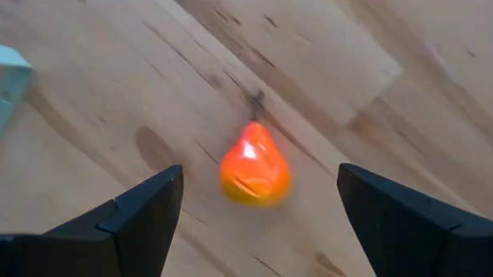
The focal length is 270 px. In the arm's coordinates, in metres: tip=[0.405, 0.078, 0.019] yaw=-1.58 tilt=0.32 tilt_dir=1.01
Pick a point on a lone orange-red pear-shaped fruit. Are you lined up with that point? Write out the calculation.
Lone orange-red pear-shaped fruit: at (255, 165)
Spot straight below the gripper: (266, 172)
Gap right in the picture: about -0.005 m
Gap up in the picture: about 0.003 m
Picture right, in the arm's axes = (cos(yaw), sin(yaw)) = (cos(-1.58), sin(-1.58)) = (-0.009, -1.000)
Picture up, in the arm's axes = (-sin(yaw), cos(yaw)) = (1.000, -0.009)
Move = gap right * picture right + gap up * picture up = -0.005 * (-0.009, -1.000) + 0.003 * (1.000, -0.009) = (0.003, 0.005) m
Goal = tip + move = (0.405, 0.078) + (0.003, 0.005) = (0.408, 0.083) m
Length of the move = sqrt(0.003^2 + 0.005^2) = 0.006 m
Lined up (within 0.02 m)? 0.006 < 0.02, so yes
